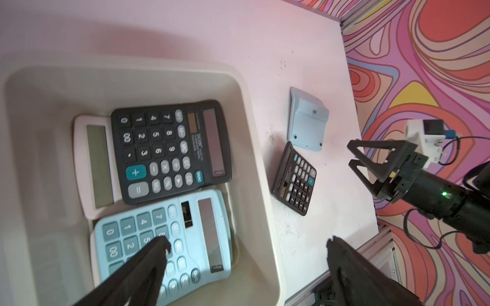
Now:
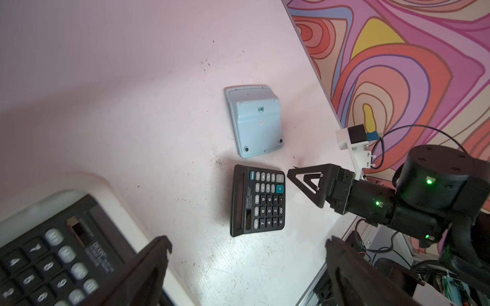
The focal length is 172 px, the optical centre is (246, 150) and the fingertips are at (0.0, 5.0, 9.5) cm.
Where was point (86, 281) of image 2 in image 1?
[185, 156]
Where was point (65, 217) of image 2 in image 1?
[188, 107]
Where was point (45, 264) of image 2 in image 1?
[167, 130]
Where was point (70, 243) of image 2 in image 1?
[185, 125]
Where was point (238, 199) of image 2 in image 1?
[281, 169]
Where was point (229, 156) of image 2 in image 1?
[280, 137]
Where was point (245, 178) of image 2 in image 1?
[290, 156]
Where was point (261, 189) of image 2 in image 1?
[298, 172]
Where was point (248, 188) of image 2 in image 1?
[290, 165]
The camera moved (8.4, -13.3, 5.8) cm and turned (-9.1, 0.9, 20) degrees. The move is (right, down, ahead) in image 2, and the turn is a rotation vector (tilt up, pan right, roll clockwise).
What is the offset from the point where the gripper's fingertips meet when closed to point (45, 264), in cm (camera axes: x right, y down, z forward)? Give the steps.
In image 1: (167, 130)
Lens distortion: small
Without the rotation = (167, 130) rotated by (9.1, -0.9, -20) degrees = (155, 132)
Disparity in y = 132 - 264 = -132 px
Pixels from centre = 132 - 150 = -18 px
Depth = (focal length × move down - pixels from centre × move ahead) / disparity = (172 × (-13.3) - (-18) × 5.8) / (-132) = (-2287.6 - (-104.4)) / (-132) = -2183.2 / (-132) = 16.5 cm
Right of the camera ≈ -19.3 cm
Down from the camera ≈ 10.3 cm
Offset = (right, down, depth) - fingertips = (-19.3, 10.3, 16.5) - (0.0, 5.0, 9.5) = (-19.3, 5.3, 7.0) cm
Between the fingers? no
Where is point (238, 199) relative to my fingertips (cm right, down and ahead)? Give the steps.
In image 1: (281, 169)
Lens distortion: small
Without the rotation = (281, 169) rotated by (9.1, -0.9, -20) degrees = (278, 130)
Disparity in y = 130 - 199 = -69 px
Pixels from centre = 130 - 150 = -20 px
Depth = (focal length × move down - pixels from centre × move ahead) / disparity = (172 × (-13.3) - (-20) × 5.8) / (-69) = (-2287.6 - (-116)) / (-69) = -2171.6 / (-69) = 31.5 cm
Right of the camera ≈ -1.4 cm
Down from the camera ≈ 8.4 cm
Offset = (right, down, depth) - fingertips = (-1.4, 8.4, 31.5) - (0.0, 5.0, 9.5) = (-1.4, 3.4, 22.0) cm
Between the fingers? no
